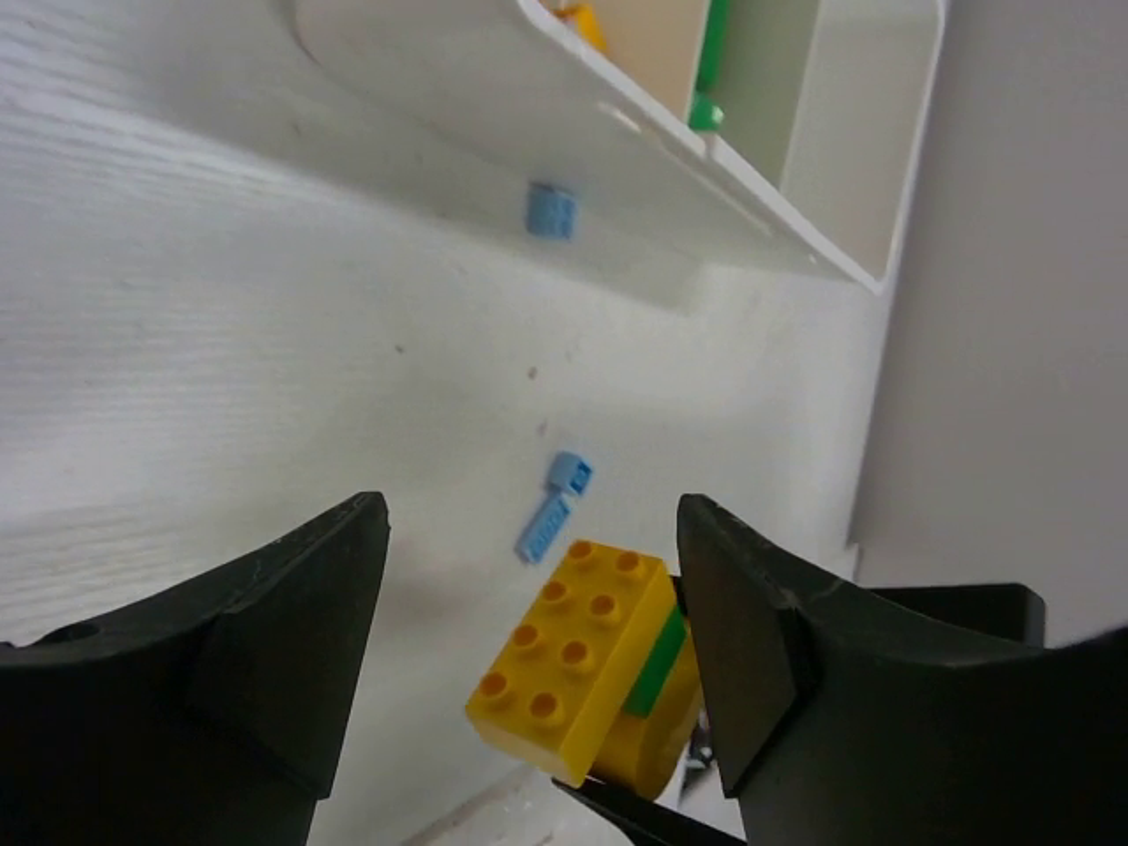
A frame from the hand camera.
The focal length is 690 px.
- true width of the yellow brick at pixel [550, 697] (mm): 35
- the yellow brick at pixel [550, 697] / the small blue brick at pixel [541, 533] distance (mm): 139
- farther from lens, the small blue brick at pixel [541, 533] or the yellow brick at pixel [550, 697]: small blue brick
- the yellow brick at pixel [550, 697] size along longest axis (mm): 63
